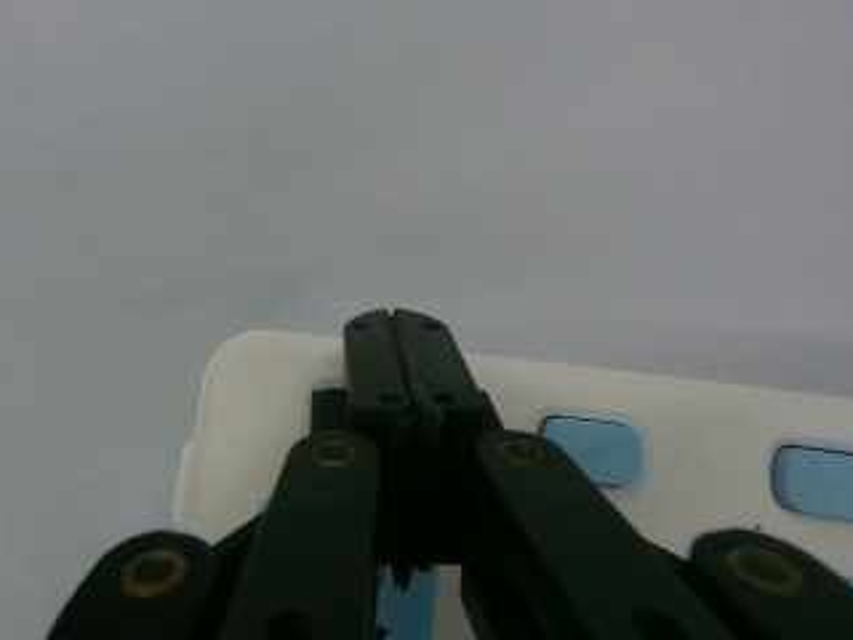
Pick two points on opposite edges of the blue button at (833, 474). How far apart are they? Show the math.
True size ≈ 1.2 cm
Opposite edges: (827, 516), (837, 450)
Size in the image = √((837 − 827)² + (516 − 450)²) = 67 px
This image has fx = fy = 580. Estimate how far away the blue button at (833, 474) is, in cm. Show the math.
Depth = focal length × true size / size in the image = 580 × 1.2 / 67 = 10.4 cm
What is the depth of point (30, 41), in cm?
16.2
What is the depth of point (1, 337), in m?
0.15
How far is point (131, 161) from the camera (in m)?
0.15
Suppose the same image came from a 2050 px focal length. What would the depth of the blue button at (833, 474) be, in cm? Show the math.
Depth = focal length × true size / size in the image = 2050 × 1.2 / 67 = 36.7 cm
